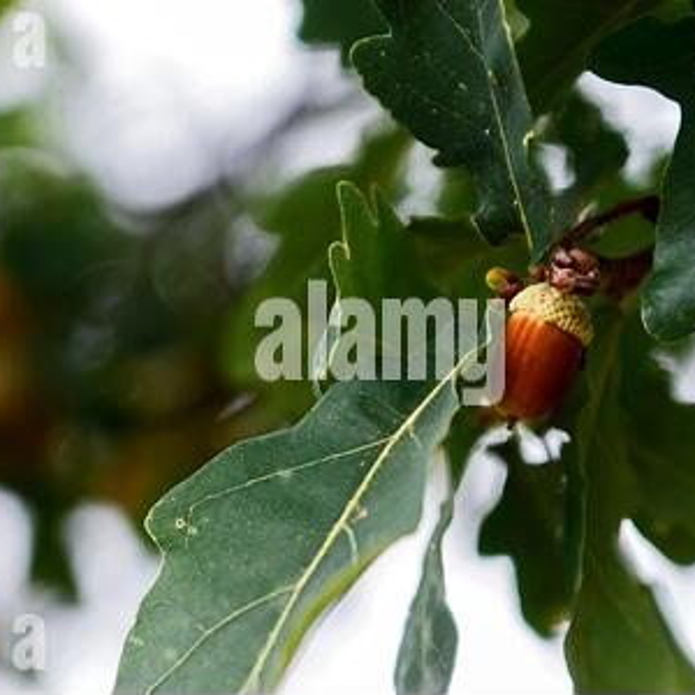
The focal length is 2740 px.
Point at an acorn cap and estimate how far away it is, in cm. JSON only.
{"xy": [557, 311], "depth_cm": 45.3}
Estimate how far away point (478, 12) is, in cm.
44.4
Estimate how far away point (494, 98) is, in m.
0.449
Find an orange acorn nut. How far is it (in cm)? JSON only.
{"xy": [543, 350], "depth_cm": 45.5}
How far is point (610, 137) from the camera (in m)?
0.511
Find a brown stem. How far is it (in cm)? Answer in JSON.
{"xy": [610, 218], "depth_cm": 46.4}
